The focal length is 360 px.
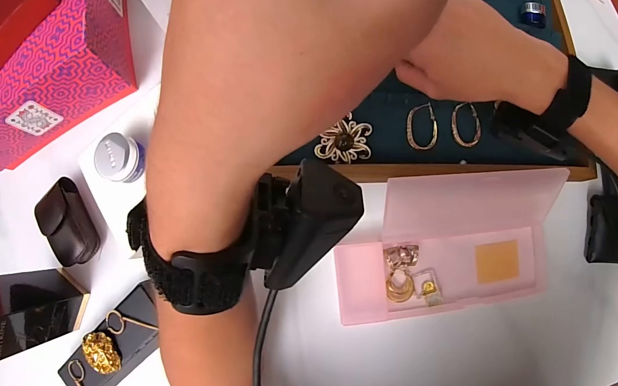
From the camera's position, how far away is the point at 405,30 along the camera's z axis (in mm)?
79

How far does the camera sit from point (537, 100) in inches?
8.07

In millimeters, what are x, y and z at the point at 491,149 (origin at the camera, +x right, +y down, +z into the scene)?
(173, -44, 310)

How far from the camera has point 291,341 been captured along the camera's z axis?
0.314m

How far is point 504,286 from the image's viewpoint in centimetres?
31.1

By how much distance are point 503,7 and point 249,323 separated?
0.415 meters

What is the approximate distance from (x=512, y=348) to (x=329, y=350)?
191 millimetres

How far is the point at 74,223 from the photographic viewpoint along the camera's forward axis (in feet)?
0.948

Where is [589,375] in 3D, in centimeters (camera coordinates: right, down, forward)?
(32.8, 22.1, 28.8)

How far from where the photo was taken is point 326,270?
32.3 cm

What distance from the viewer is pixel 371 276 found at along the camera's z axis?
0.302 meters

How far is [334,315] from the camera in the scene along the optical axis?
31.5cm

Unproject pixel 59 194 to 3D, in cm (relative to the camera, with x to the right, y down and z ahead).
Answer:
(-24.7, -0.1, 29.0)

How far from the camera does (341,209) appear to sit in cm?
15.2
